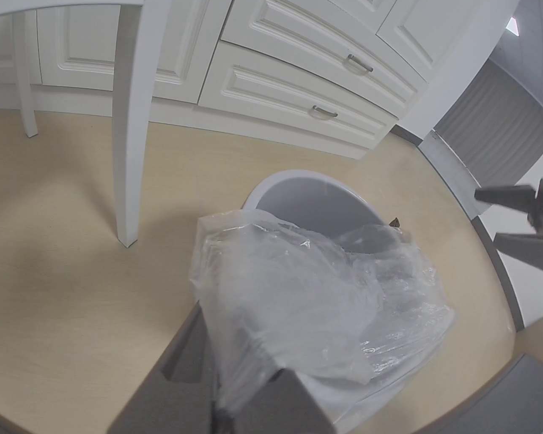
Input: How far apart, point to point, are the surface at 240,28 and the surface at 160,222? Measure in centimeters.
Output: Estimated: 44.6 centimeters.
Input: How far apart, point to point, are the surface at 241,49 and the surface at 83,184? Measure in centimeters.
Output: Estimated: 45.8 centimeters.
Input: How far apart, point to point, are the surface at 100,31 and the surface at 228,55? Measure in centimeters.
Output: Estimated: 29.2 centimeters.
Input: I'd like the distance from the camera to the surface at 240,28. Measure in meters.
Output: Approximately 0.365 meters.
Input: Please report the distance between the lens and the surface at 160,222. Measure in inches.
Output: Estimated at 14.9 inches.
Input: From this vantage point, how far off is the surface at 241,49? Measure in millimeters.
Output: Approximately 409 millimeters.
